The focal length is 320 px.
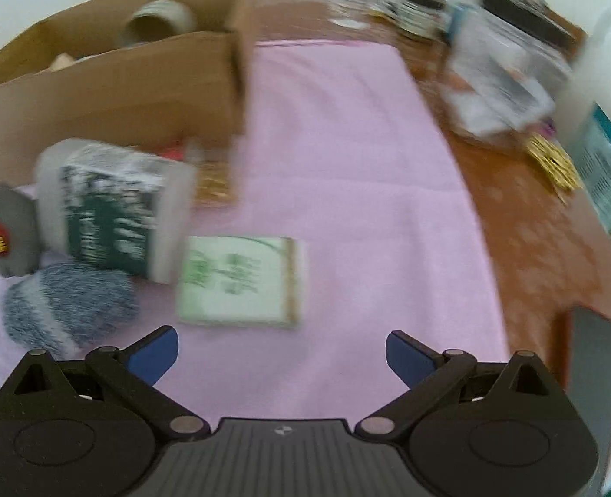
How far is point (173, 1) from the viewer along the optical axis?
0.835ft

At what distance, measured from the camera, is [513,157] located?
0.263 meters

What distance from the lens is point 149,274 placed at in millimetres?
147

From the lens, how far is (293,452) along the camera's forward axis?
48 mm

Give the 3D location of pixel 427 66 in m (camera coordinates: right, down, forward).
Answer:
(0.162, -0.236, 0.352)

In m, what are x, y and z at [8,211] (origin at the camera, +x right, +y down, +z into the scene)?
(-0.158, -0.022, 0.118)

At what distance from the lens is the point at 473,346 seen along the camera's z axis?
164mm

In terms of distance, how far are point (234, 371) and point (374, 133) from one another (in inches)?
8.24

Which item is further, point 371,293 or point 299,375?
point 371,293

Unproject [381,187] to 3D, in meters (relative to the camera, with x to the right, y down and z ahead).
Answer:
(0.053, -0.043, 0.220)

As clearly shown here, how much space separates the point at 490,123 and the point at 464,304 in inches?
7.15

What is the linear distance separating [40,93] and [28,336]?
5.79 inches

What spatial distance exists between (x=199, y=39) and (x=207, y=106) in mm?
44

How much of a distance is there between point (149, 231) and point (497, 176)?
0.889 feet

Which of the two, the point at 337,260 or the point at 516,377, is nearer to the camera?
the point at 516,377

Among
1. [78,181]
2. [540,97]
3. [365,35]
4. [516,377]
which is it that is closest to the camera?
[516,377]

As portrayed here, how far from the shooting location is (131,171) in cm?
12.4

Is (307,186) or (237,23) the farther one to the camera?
(307,186)

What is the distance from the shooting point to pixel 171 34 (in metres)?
0.293

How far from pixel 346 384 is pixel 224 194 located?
0.132 metres

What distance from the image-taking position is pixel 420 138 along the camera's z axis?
25.6 centimetres

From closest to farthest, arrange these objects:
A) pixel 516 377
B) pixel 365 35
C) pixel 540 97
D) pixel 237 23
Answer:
pixel 516 377 → pixel 237 23 → pixel 540 97 → pixel 365 35

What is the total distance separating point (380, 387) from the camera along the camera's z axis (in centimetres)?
15.0
